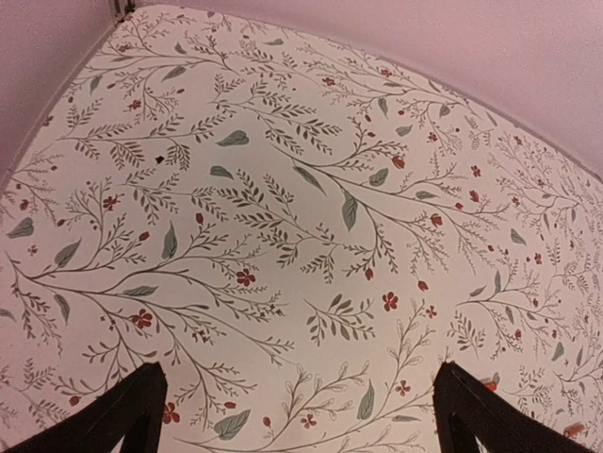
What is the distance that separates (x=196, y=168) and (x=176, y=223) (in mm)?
56

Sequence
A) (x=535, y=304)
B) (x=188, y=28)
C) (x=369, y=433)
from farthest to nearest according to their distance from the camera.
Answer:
(x=188, y=28), (x=535, y=304), (x=369, y=433)

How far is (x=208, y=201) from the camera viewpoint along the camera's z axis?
0.892ft

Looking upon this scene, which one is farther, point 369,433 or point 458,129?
point 458,129

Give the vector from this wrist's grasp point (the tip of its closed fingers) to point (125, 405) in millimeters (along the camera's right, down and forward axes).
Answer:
(-47, -3, -24)

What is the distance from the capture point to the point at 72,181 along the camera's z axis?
249 mm

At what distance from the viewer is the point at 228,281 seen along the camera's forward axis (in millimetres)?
251

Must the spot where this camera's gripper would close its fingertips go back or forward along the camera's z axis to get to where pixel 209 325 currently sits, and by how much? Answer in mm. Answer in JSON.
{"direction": "forward", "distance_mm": 142}

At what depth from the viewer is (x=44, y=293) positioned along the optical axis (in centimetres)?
20.9

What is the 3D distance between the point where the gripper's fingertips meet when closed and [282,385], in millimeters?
155

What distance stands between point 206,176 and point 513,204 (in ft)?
1.22

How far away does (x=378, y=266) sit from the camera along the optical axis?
0.927 feet

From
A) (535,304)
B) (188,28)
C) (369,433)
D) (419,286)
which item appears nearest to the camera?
(369,433)

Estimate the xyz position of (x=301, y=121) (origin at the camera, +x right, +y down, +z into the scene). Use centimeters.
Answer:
(0.4, -10.5, 32.6)

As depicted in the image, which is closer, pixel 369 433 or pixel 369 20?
pixel 369 433

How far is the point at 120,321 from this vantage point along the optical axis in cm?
21.9

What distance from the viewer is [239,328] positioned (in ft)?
0.78

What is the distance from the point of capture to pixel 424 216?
31.4 cm

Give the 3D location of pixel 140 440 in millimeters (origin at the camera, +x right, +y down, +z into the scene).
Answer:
(-48, 67, 75)

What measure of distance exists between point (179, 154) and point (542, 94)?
532 millimetres

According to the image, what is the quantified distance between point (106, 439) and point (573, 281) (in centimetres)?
52.1

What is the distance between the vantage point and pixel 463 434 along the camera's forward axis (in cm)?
7.6

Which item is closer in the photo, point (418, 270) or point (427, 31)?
point (418, 270)

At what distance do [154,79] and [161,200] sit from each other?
153 mm

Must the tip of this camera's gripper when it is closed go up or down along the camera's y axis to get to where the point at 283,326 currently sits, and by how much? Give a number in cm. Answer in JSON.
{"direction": "down", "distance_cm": 3.0}

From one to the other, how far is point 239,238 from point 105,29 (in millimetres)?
365

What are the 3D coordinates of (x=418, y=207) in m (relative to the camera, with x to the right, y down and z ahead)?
(0.124, -0.015, 0.317)
